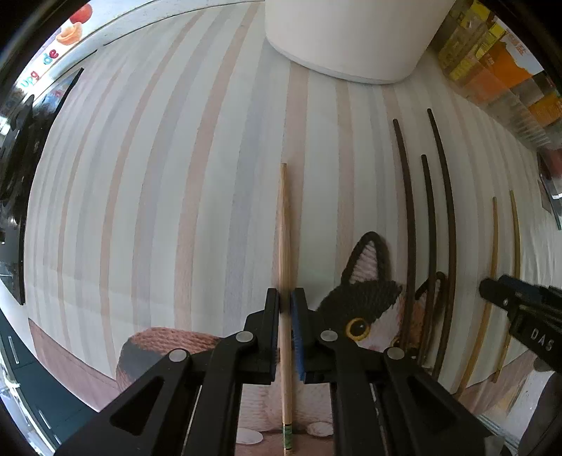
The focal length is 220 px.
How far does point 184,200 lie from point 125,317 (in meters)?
0.123

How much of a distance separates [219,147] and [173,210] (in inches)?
2.54

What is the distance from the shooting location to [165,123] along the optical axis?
166mm

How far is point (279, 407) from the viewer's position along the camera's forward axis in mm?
142

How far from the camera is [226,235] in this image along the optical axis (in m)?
0.159

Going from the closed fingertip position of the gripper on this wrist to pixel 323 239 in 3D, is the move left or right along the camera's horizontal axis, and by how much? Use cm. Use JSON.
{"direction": "right", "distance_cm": 3.2}

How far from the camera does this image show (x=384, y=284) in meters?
0.156

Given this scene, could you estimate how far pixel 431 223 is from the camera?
0.522 ft

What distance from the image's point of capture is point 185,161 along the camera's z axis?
6.47 inches

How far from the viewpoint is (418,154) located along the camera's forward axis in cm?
16.6

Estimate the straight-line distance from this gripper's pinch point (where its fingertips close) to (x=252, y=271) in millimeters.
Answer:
34

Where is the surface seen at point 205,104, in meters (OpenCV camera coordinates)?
(-0.071, -0.124, 0.169)

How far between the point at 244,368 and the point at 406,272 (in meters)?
0.150

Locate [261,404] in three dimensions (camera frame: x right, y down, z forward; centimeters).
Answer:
(-1.6, 14.2, 14.3)

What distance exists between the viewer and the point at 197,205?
0.161 metres

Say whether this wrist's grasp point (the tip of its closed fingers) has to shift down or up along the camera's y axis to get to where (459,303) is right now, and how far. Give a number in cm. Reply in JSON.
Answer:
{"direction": "down", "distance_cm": 3.3}

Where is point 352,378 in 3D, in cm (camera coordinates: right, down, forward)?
(2.1, 4.1, 5.0)

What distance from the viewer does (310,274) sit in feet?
0.513

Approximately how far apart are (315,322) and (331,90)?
0.199 m

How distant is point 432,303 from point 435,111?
0.684 feet

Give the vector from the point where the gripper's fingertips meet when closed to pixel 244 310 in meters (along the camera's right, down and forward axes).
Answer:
(-0.026, 0.021, 0.023)

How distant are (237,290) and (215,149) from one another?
0.377ft
